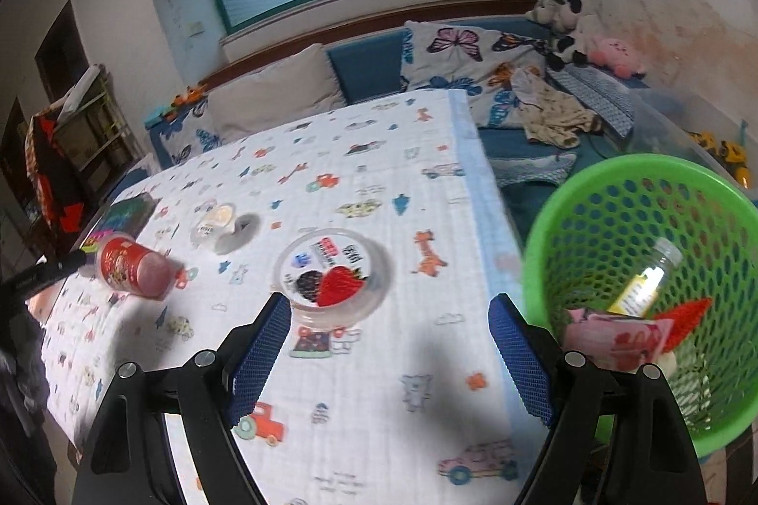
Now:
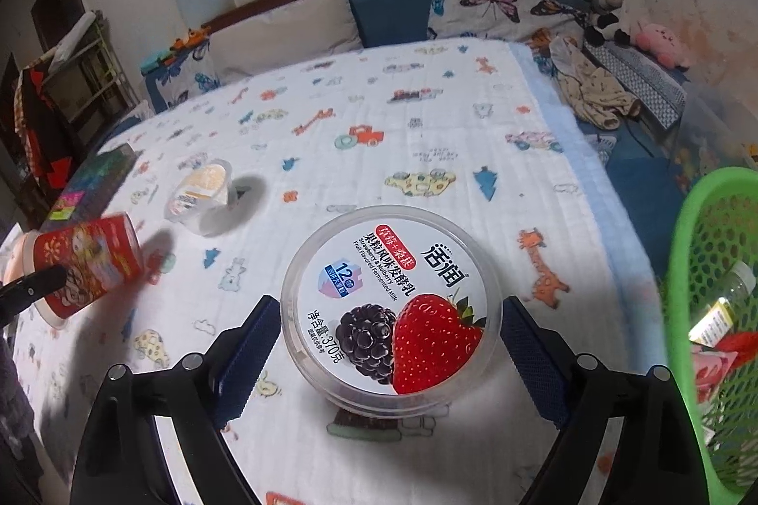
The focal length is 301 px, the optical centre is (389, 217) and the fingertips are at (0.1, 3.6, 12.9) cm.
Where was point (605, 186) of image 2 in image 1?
[491, 195]
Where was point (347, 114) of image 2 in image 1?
[316, 166]
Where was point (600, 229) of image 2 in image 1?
[477, 224]
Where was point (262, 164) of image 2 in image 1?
[257, 206]
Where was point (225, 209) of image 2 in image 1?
[232, 235]
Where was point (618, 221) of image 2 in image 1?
[495, 217]
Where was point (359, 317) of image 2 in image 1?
[307, 275]
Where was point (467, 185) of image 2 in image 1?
[387, 207]
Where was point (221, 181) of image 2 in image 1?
[229, 217]
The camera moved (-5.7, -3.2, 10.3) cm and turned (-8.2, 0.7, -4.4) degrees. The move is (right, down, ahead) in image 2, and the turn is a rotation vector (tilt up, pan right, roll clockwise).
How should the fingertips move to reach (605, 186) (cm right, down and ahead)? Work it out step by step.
In image 1: (491, 195)
Lens distortion: too large to triangulate
Estimated depth ≈ 17.7 cm
Right of the camera ≈ 15.8 cm
Down from the camera ≈ -2.3 cm
Offset = (right, down, depth) − fingertips = (15.8, -2.3, 17.7) − (0.1, 3.6, 12.9) = (15.7, -5.9, 4.8) cm
Is that point where the fingertips would close? no
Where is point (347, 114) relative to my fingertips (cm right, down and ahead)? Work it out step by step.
In image 1: (316, 166)
Lens distortion: small
Without the rotation = (316, 166) rotated by (8.2, -0.7, 4.4) degrees = (315, 114)
Shift in x = 315 − 347 = -32 px
Pixels from centre = 315 − 389 = -74 px
Depth = (focal length × move right − pixels from centre × move ahead) ÷ shift = (301 × (-5.7) − (-74) × 10.3) ÷ (-32) = (-1715.7 − (-762.2)) ÷ (-32) = -953.5 ÷ (-32) = 29.8 cm
Right of the camera ≈ -4.4 cm
Down from the camera ≈ -10.8 cm
Offset = (right, down, depth) − fingertips = (-4.4, -10.8, 29.8) − (0.1, 3.6, 12.9) = (-4.5, -14.4, 16.9) cm
Is that point where the fingertips would close? no
